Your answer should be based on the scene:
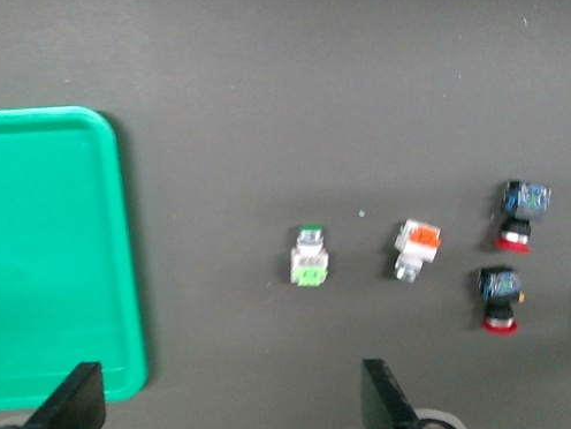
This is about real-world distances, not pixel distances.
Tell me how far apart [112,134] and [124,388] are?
287 millimetres

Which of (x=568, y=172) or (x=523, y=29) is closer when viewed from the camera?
(x=523, y=29)

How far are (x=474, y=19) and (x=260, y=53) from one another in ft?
0.739

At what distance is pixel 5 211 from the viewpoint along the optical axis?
18.33 inches

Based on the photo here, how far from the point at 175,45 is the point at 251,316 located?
1.017 feet

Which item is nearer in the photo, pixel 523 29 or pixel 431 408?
pixel 523 29

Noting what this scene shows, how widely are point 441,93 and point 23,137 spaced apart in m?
0.444

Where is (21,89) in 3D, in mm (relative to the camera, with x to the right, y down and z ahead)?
(-269, -127, 440)

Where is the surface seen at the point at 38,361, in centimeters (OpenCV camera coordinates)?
(-29.4, 17.5, 51.0)

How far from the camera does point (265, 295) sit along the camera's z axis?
522 mm

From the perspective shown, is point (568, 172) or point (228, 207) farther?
point (568, 172)

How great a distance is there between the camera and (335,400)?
56.6 cm

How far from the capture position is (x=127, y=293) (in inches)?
18.69

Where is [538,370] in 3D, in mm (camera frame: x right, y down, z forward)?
(326, 202, 586)

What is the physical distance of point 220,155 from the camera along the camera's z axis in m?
0.478

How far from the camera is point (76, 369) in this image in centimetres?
13.9

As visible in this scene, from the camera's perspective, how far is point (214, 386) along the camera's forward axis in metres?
0.543

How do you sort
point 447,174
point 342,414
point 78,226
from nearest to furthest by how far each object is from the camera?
point 78,226, point 447,174, point 342,414

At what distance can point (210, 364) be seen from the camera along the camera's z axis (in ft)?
1.757

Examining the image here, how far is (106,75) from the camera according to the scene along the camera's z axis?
1.463 feet

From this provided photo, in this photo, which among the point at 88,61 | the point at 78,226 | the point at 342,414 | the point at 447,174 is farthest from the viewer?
the point at 342,414

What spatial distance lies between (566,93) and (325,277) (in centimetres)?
33.2

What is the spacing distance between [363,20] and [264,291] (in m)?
0.311
